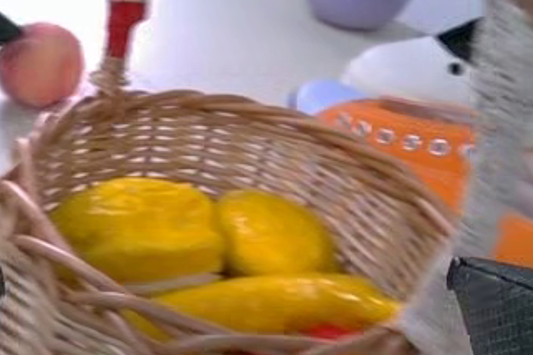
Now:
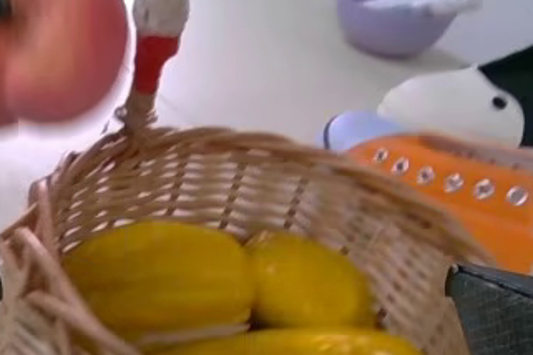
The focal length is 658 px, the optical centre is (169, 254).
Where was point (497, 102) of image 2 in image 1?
[453, 68]
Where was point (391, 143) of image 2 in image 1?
[353, 108]
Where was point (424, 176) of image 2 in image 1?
[384, 137]
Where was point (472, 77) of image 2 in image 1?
[430, 45]
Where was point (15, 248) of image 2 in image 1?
[1, 199]
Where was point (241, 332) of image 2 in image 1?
[214, 281]
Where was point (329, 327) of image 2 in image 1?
[296, 274]
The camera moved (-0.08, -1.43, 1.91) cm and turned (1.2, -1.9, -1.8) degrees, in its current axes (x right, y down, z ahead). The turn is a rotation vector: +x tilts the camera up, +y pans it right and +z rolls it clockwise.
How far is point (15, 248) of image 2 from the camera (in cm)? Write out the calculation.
In image 1: (1, 199)
Lens distortion: small
Corrected for the turn = (1, 199) rotated by (-1.2, 1.9, 1.8) degrees = (26, 208)
Disparity in y = 208 - 248 = -40 px
Pixels from centre = 208 - 254 = -46 px
Depth = (focal length * move down - pixels from centre * move ahead) / disparity = (658 * (-1.43) - (-46) * 1.91) / (-40) = (-940.94 - (-87.86)) / (-40) = -853.08 / (-40) = 21.3 cm
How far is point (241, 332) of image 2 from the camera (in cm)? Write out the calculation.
In image 1: (214, 281)
Lens distortion: small
Corrected for the turn = (214, 281) rotated by (-1.2, 1.9, 1.8) degrees = (235, 297)
Disparity in y = 297 - 332 = -35 px
Pixels from centre = 297 - 254 = 43 px
Depth = (focal length * move down - pixels from centre * move ahead) / disparity = (658 * (-1.43) - 43 * 1.91) / (-35) = (-940.94 - 82.13) / (-35) = -1023.07 / (-35) = 29.2 cm
